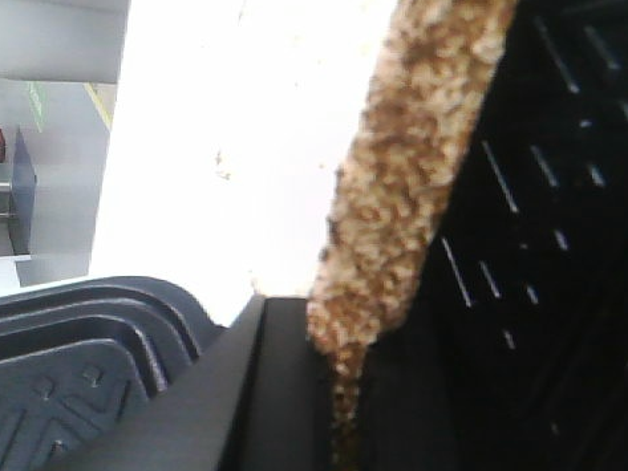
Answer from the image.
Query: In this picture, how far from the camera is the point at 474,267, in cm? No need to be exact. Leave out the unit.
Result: 14
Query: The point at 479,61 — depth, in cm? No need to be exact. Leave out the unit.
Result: 8
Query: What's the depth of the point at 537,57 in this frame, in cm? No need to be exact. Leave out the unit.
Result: 12
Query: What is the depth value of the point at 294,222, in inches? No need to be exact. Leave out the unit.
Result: 6
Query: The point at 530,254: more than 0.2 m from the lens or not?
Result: No
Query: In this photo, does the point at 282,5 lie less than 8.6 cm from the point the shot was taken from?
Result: No
